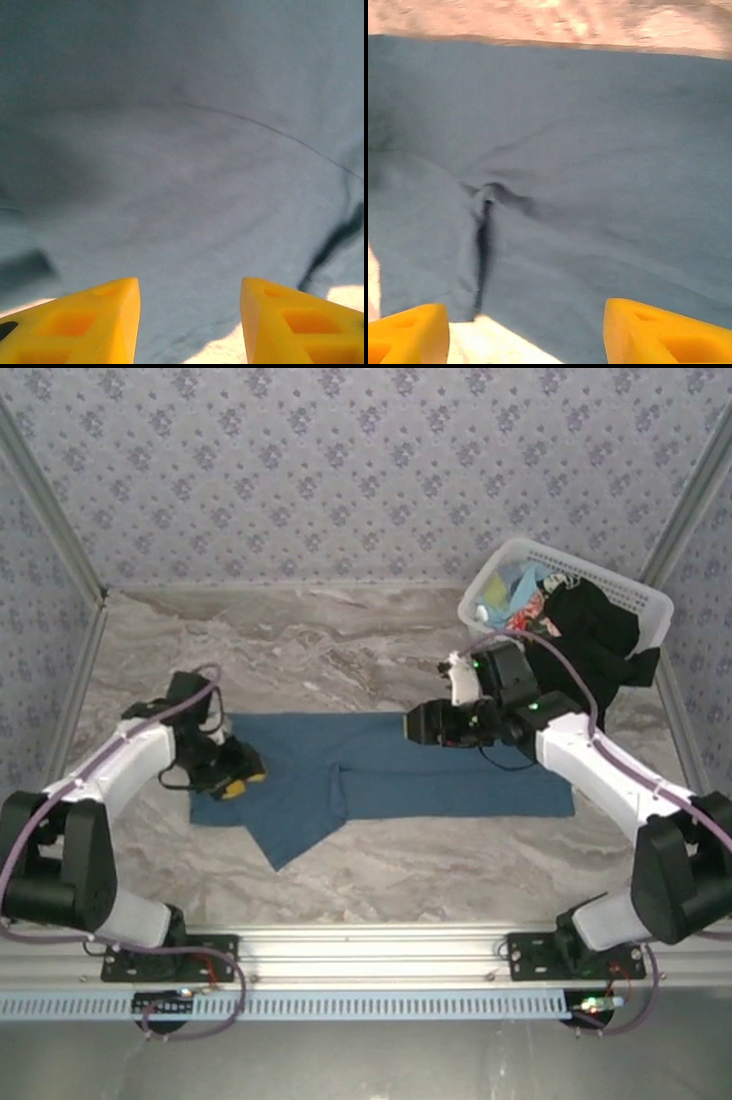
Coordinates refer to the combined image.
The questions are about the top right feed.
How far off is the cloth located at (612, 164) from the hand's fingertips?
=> 0.160 m.
